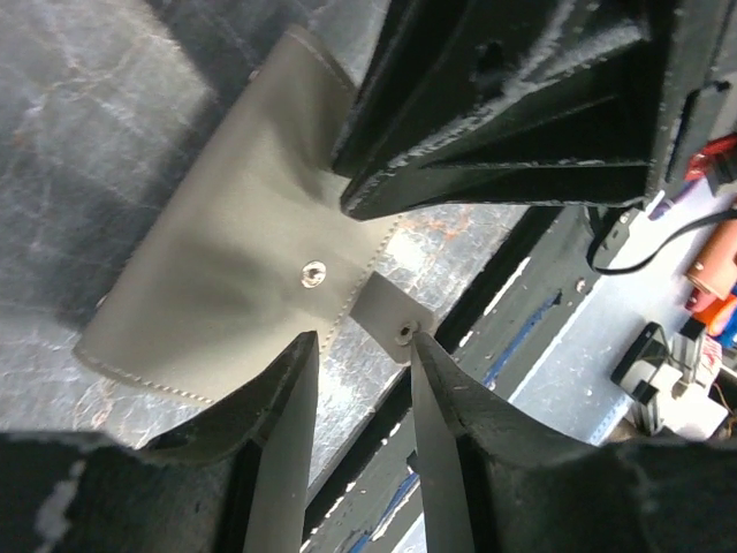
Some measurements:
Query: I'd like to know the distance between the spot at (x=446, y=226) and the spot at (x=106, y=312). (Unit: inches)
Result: About 5.7 inches.
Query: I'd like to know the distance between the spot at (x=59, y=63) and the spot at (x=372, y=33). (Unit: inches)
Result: About 3.5 inches.
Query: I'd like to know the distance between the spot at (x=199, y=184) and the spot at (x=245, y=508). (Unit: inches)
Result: About 3.6 inches.
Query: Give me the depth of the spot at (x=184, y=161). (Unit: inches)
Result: About 5.4 inches.
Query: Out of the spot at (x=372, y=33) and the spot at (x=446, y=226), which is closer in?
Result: The spot at (x=372, y=33).
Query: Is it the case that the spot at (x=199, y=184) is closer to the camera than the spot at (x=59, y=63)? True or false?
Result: False.
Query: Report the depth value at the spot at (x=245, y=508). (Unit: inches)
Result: About 2.3 inches.
